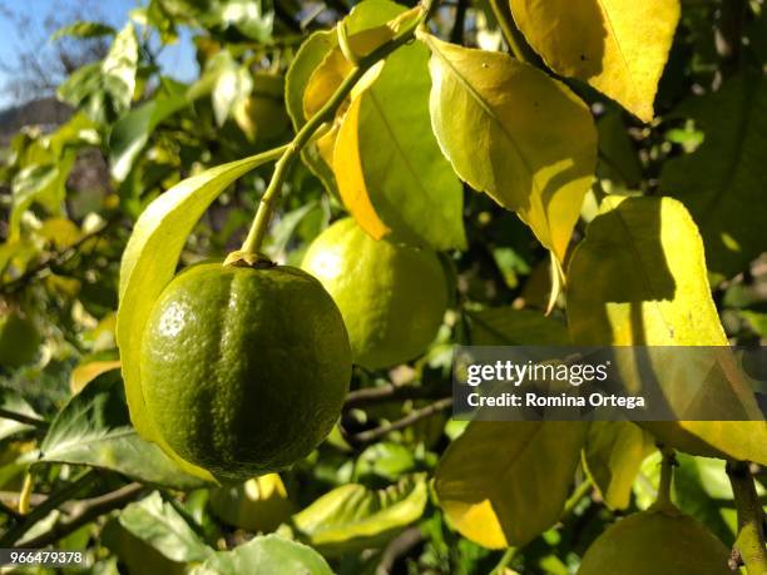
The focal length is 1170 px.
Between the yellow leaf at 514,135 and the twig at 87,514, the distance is 27.1 cm.
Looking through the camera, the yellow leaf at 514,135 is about 34.4 cm away.
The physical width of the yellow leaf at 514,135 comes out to 4.1 cm.
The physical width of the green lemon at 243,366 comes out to 5.9 cm.
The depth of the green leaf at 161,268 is 35.8 cm.
